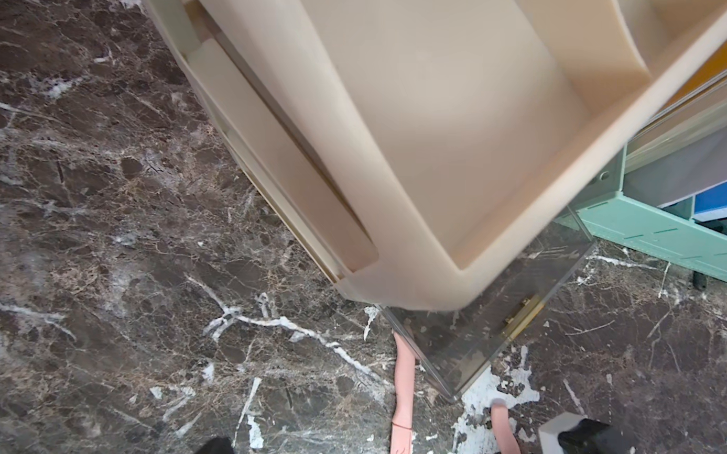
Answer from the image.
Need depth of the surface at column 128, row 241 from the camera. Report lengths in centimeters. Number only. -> 31.2
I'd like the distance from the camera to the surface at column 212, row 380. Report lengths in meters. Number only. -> 0.301
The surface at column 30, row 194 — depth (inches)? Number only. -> 12.2
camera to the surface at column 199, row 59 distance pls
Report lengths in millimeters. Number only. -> 166
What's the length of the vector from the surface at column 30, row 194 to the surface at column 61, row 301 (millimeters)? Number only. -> 82
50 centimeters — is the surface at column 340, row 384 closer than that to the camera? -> yes
